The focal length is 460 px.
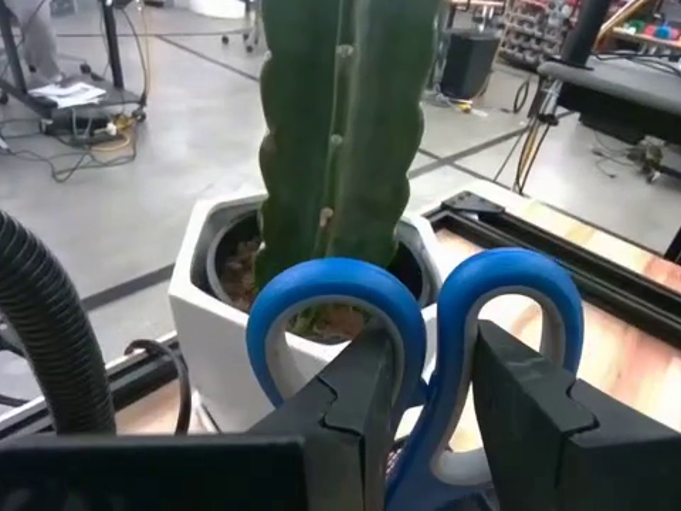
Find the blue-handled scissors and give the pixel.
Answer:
[336, 307]

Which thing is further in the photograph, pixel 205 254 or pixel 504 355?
pixel 205 254

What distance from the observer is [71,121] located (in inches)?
92.53

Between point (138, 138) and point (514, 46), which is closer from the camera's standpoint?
point (138, 138)

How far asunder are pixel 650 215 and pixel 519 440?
10.663 ft

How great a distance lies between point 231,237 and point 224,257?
0.01 meters

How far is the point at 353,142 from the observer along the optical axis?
184 mm

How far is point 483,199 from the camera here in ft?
1.91

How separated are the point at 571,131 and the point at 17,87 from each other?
3980 millimetres

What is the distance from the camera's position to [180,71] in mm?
3520

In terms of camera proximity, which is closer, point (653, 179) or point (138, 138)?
point (138, 138)

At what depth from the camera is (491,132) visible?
358.9 centimetres

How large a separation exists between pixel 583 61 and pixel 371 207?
769mm

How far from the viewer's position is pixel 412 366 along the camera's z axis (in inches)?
3.89

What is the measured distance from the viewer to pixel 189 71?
351.7 centimetres

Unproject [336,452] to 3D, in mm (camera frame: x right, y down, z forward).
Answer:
(0, 20, 47)

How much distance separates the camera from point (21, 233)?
149 millimetres

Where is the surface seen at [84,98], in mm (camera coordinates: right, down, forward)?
(-1277, -788, 2451)
